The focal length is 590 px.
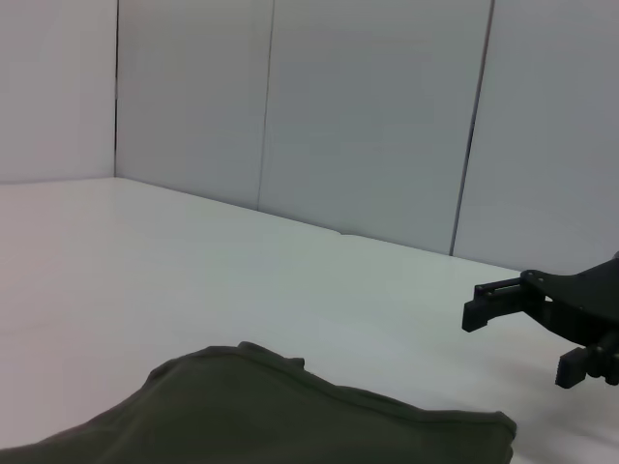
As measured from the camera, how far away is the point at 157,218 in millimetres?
970

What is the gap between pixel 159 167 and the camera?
1223 mm

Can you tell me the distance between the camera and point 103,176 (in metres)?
1.264

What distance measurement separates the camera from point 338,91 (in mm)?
973

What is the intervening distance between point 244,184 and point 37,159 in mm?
396

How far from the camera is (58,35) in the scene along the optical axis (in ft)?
3.637

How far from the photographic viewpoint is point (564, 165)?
0.809 m

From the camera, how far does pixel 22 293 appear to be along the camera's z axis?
0.595 meters

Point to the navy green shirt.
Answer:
[291, 417]

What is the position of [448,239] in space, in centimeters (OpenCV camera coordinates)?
(22.4, 0.5, 91.1)

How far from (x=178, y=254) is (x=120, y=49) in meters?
0.631

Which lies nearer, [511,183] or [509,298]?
[509,298]

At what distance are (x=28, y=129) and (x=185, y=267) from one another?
0.572 meters

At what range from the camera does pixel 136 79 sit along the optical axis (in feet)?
3.971

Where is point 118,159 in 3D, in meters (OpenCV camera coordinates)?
(-0.398, -0.164, 1.276)

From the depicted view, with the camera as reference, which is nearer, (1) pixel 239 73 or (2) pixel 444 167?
(2) pixel 444 167

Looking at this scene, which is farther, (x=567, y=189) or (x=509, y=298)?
(x=567, y=189)

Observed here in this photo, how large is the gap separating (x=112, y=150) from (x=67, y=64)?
201 mm
